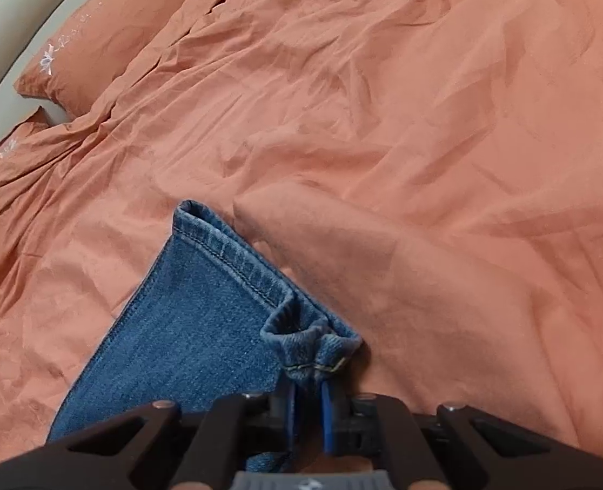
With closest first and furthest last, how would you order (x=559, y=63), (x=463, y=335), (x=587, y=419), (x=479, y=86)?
1. (x=587, y=419)
2. (x=463, y=335)
3. (x=559, y=63)
4. (x=479, y=86)

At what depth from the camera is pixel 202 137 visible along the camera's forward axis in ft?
1.03

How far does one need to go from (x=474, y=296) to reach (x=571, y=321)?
0.03 metres

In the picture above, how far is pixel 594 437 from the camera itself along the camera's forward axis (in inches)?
2.89

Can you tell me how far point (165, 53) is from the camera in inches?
27.27

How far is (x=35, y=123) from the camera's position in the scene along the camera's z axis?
0.94m

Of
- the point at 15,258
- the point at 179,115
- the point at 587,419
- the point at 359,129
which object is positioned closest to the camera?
the point at 587,419

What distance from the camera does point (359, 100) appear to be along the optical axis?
8.16 inches

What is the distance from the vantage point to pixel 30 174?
0.78 m

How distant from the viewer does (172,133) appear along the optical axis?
1.245 ft

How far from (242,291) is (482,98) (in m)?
0.14

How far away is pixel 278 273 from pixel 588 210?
0.12 metres

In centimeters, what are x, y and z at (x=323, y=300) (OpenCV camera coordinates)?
(0.8, 2.1, 14.8)

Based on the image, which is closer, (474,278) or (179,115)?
(474,278)

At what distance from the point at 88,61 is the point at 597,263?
3.560 feet

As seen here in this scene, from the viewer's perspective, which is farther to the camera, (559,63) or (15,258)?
(15,258)

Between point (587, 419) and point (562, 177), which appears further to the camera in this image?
point (562, 177)

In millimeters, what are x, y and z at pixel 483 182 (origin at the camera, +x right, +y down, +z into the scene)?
(69, -25, 142)

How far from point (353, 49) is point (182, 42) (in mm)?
376

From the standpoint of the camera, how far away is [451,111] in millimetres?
162

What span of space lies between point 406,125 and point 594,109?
0.09m

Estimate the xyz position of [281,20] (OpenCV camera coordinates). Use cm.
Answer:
(-2.0, -21.3, 33.8)

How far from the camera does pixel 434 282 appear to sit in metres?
0.11
